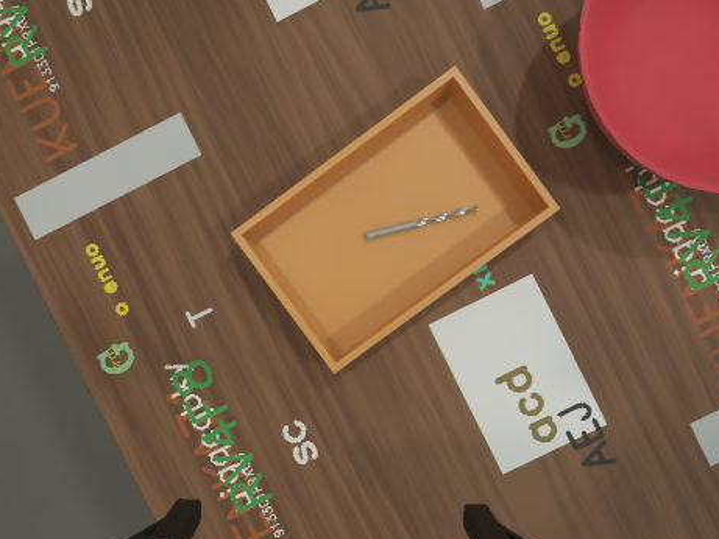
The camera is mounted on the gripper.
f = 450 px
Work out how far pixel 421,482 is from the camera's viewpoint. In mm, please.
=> Roughly 280 mm.
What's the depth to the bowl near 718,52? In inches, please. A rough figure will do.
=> Its depth is about 11 in.
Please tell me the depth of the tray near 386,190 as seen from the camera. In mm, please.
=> 285 mm or so.
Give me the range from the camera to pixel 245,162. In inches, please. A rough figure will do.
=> Maybe 11 in.
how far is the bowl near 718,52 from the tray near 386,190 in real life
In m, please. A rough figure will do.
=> That's roughly 0.22 m.
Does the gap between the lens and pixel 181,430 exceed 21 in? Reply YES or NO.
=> NO
